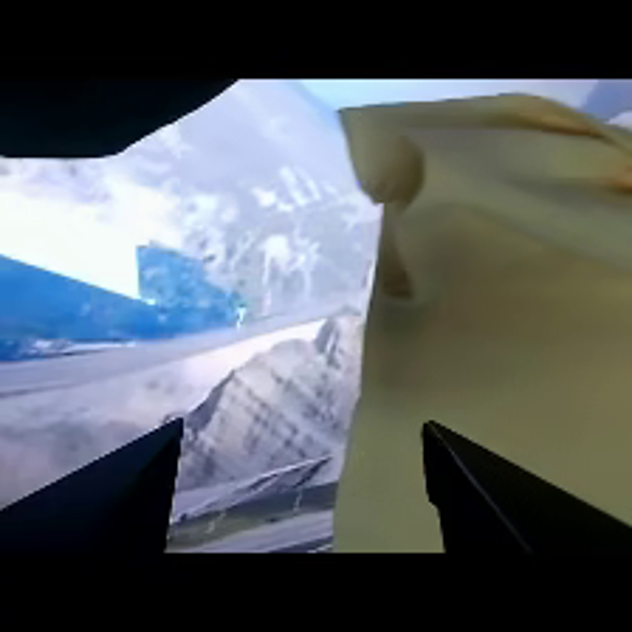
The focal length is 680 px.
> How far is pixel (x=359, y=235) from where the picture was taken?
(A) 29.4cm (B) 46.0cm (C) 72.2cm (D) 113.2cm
A
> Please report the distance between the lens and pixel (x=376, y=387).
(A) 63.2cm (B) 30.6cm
B
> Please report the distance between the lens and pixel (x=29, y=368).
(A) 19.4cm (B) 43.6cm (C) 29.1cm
C
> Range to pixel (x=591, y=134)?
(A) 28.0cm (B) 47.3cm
A
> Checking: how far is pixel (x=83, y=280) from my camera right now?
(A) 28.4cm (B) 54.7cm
A
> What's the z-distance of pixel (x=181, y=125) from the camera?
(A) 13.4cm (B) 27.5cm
B
